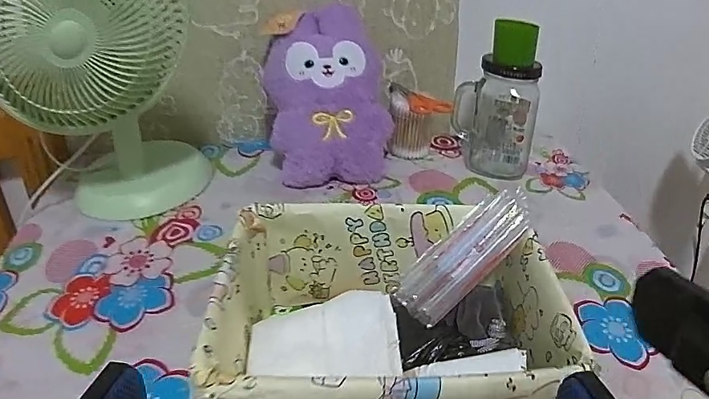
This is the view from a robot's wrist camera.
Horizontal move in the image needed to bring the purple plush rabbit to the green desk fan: left.
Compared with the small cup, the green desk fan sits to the left in the photo.
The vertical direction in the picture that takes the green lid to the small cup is down.
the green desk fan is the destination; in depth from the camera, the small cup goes closer
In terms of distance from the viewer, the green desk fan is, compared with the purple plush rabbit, closer.
